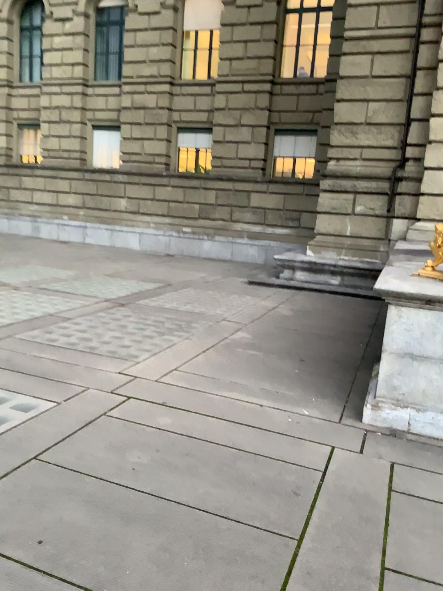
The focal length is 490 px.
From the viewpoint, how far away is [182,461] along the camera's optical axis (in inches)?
124

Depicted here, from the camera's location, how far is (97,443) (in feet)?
10.8

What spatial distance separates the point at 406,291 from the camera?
383cm

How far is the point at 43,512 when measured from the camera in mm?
2523

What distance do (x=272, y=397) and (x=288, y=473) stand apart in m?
1.32

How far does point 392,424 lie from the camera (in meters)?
3.88

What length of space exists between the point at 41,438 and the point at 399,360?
2743mm

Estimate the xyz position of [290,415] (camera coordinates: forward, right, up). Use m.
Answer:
(4.02, 0.58, -1.04)

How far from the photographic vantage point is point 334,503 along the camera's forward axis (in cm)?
281

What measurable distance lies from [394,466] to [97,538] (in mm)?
2018

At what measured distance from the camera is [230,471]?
10.1ft

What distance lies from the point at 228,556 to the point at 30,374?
280cm

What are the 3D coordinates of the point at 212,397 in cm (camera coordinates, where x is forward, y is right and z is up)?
(430, -7, -95)

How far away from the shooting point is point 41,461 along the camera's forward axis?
3.00m

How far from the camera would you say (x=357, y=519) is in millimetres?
2674

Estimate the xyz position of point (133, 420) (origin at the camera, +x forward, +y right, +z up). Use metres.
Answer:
(3.69, -0.65, -0.99)
